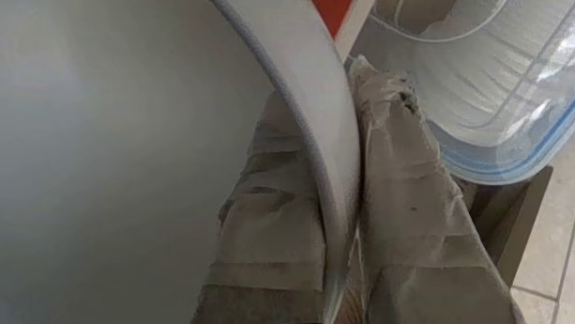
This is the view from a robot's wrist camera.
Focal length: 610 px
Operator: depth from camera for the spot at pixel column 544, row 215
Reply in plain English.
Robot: About 67.6 cm.
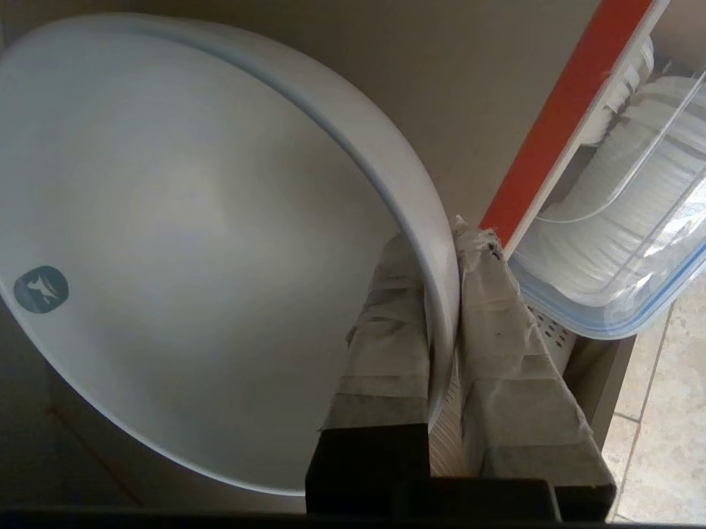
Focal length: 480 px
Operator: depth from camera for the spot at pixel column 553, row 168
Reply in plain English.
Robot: About 11.2 cm.
